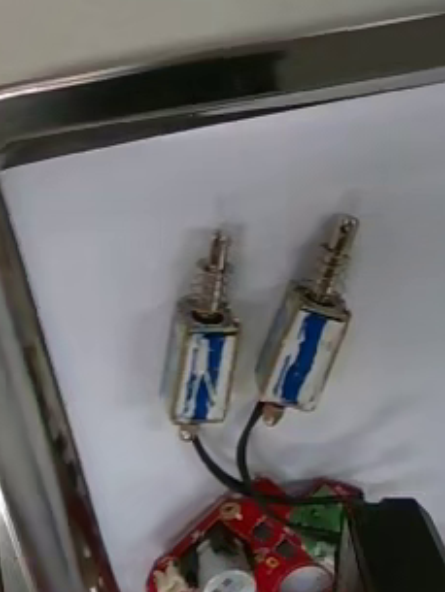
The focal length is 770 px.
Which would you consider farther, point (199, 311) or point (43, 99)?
point (199, 311)

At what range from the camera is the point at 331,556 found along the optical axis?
0.840 ft

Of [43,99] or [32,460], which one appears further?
[32,460]

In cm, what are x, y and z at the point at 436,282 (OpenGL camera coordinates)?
(5.9, 0.4, -21.6)

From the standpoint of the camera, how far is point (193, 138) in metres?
0.186

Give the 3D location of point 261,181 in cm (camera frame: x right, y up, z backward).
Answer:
(1.0, 3.0, -19.5)

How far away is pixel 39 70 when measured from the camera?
175mm

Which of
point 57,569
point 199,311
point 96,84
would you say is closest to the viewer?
point 96,84

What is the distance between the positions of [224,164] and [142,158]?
0.81 inches

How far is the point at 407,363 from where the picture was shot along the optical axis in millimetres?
229

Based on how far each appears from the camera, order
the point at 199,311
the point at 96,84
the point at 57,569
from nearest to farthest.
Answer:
1. the point at 96,84
2. the point at 199,311
3. the point at 57,569

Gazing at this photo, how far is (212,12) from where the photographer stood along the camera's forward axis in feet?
0.567

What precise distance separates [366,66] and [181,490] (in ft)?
0.467

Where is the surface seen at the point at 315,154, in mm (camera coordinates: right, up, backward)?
(24, 36, -193)

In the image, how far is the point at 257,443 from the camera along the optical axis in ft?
0.776

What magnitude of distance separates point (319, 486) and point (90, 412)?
75 mm

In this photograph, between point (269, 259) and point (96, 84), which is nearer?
point (96, 84)

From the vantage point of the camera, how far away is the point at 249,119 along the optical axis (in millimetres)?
186

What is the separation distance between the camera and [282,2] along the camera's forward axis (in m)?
0.174

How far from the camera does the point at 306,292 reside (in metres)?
0.210

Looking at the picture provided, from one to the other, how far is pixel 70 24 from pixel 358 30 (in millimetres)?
67

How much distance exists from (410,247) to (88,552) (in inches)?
5.30

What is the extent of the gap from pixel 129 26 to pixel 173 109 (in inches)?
1.26
